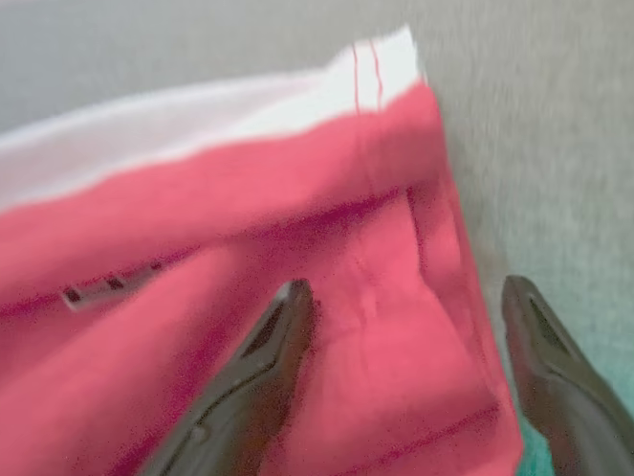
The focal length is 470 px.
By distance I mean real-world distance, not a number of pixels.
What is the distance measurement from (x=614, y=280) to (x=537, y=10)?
0.371ft

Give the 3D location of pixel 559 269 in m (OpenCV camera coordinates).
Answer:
(0.054, 0.007, 0.099)

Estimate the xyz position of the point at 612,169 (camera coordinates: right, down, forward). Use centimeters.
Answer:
(7.4, -1.8, 10.9)

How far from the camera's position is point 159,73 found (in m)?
0.200

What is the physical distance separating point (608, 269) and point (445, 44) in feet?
0.328

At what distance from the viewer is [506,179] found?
0.117 m

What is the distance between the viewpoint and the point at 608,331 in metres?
0.088

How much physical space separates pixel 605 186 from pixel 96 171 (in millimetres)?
137

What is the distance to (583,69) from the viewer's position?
133mm

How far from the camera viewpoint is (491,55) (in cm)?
14.9

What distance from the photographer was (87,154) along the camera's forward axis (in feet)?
0.481

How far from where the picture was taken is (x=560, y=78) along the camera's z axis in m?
0.133

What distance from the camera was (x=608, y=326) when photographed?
8.8 centimetres

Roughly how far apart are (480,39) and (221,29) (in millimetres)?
112

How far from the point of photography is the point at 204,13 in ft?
0.745

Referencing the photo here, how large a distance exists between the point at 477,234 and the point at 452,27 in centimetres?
9.4

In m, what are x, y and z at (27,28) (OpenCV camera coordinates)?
(-0.151, -0.110, 0.277)

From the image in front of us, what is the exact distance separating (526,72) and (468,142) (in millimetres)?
35
